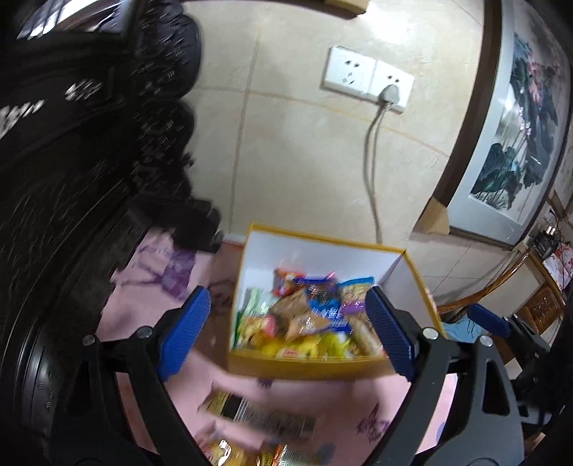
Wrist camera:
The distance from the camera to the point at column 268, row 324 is 12.1 in.
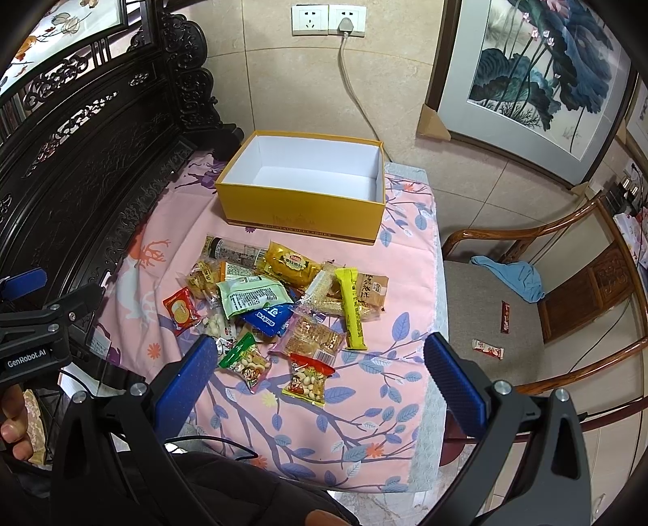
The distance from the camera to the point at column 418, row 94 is 19.4 in.
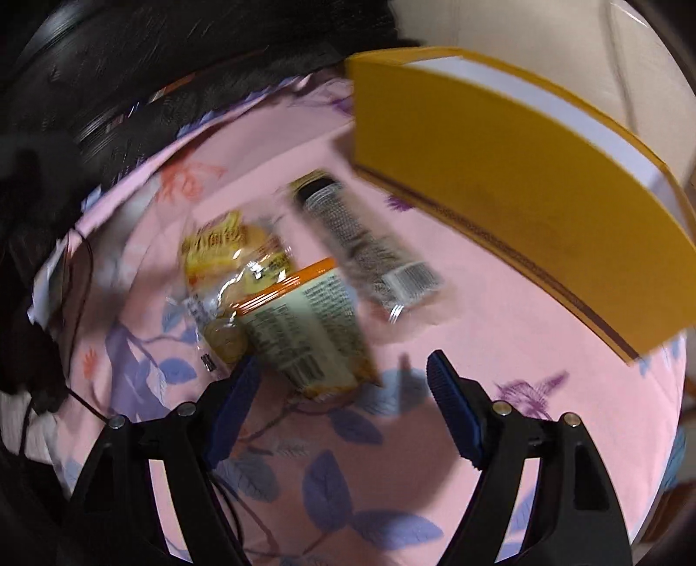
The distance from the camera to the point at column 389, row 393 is 5.7 in.
